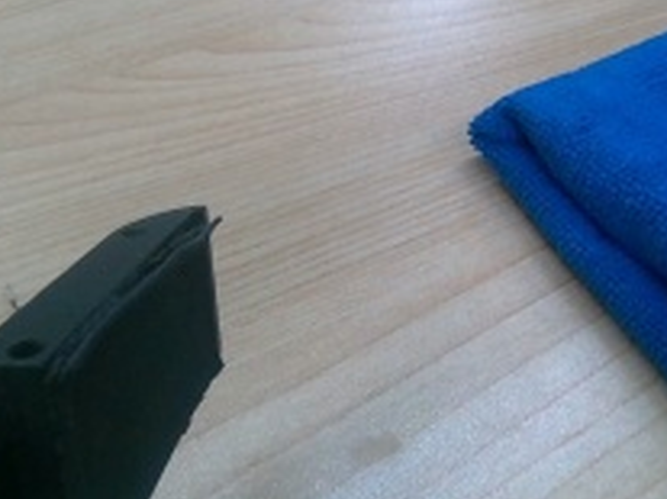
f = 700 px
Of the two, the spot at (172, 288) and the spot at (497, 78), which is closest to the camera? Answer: spot at (172, 288)
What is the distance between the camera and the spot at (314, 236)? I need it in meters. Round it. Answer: 0.17
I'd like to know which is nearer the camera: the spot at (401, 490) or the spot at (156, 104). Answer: spot at (401, 490)
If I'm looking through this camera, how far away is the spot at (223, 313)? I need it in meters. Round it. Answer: 0.16
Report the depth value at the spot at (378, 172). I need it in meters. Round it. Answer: 0.18
